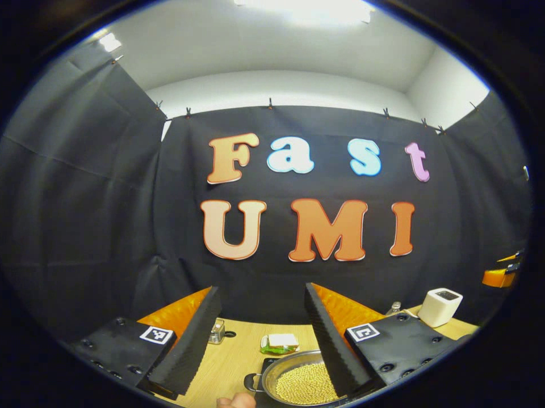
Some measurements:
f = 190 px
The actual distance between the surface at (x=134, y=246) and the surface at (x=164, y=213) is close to 27.2 centimetres.
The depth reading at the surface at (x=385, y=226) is 71.6 centimetres.
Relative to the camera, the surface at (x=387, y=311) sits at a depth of 58.9 centimetres.
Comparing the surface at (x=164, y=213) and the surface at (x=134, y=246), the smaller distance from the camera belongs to the surface at (x=134, y=246).
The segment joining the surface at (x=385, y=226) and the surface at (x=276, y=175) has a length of 59.1 centimetres.
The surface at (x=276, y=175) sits 85.3 centimetres from the camera.
